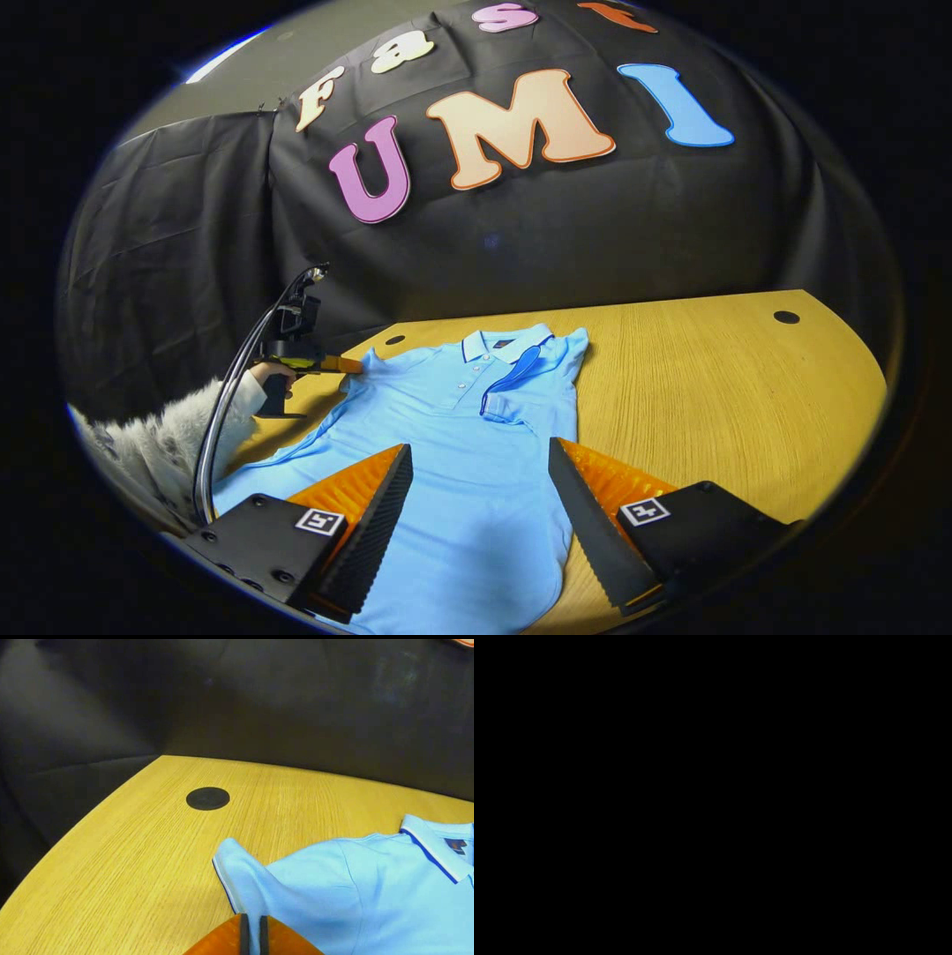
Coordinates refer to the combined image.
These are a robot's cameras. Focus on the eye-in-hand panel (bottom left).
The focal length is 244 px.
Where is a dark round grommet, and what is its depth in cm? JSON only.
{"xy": [209, 798], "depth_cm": 26.9}
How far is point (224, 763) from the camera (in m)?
0.356
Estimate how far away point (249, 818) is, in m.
0.248
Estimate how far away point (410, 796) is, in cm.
32.9
